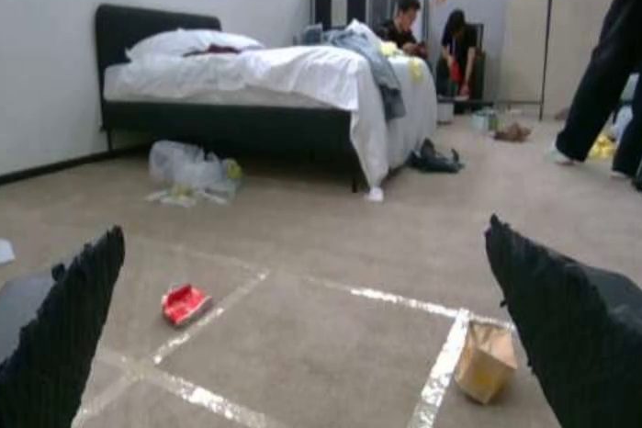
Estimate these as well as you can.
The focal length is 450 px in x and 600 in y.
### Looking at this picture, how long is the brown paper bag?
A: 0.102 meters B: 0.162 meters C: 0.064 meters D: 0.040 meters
B

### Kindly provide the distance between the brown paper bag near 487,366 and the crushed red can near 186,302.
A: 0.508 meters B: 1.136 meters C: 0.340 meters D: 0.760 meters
D

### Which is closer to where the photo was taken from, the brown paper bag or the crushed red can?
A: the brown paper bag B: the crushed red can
A

